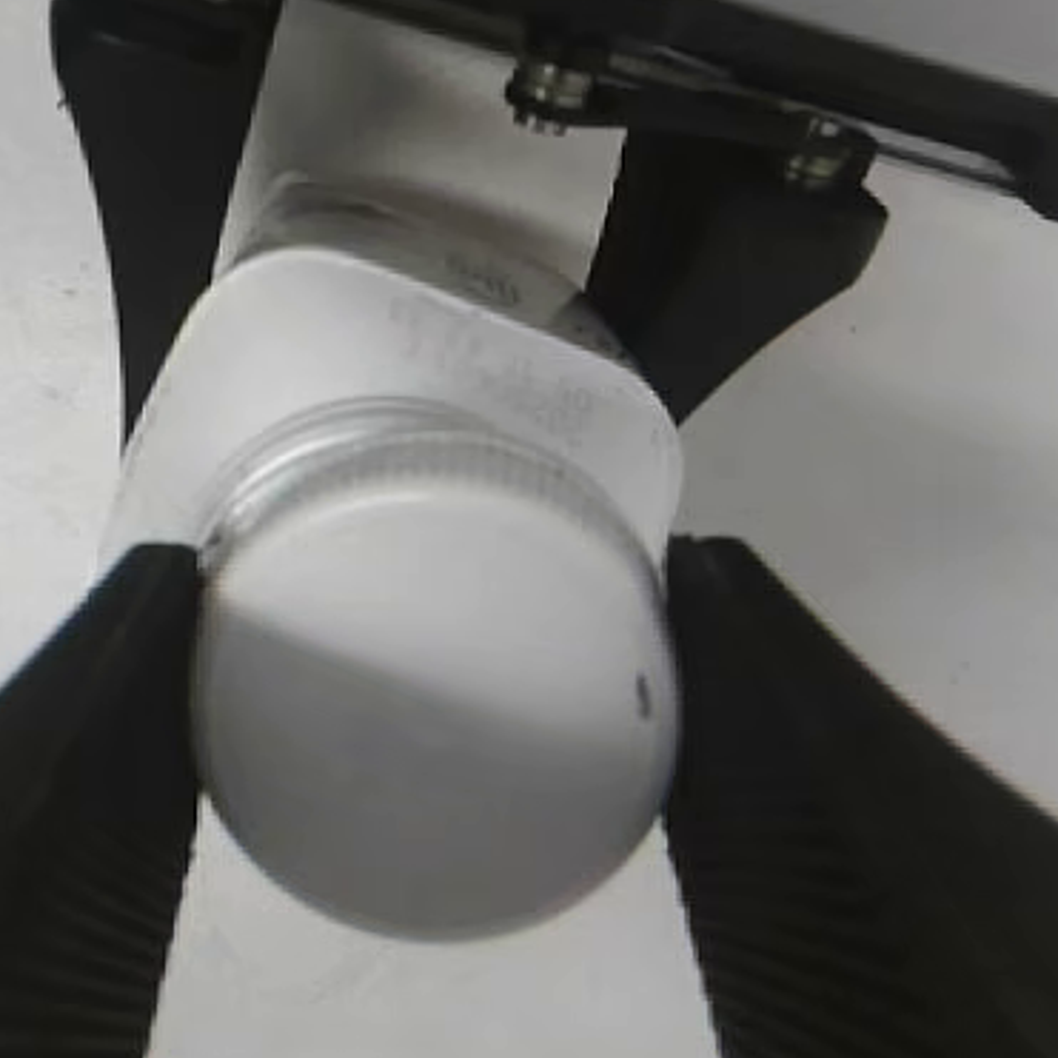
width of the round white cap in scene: 0.037m
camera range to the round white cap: 0.106m
